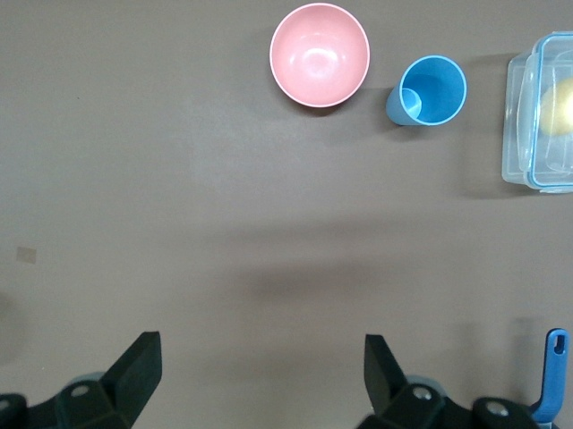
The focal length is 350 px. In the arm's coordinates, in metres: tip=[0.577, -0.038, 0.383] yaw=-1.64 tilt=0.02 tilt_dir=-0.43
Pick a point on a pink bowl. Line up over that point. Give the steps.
Pink bowl: pixel (320, 56)
Where the gripper would land: (278, 230)
Error right in the image ~ 0.067 m
Error up in the image ~ 0.256 m
Image right, in the arm's axes = (cos(yaw), sin(yaw)) = (cos(-1.64), sin(-1.64)) = (-0.069, -0.998)
Image up, in the arm's axes = (-sin(yaw), cos(yaw)) = (0.998, -0.069)
Move = error right * image right + error up * image up = 0.067 * (-0.069, -0.998) + 0.256 * (0.998, -0.069) = (0.251, -0.085) m
Target = tip + move = (0.577, -0.038) + (0.251, -0.085) = (0.828, -0.123) m
Distance to move = sqrt(0.251**2 + (-0.085)**2) = 0.265 m
Already lined up (within 0.02 m)? 0.265 >= 0.02, so no
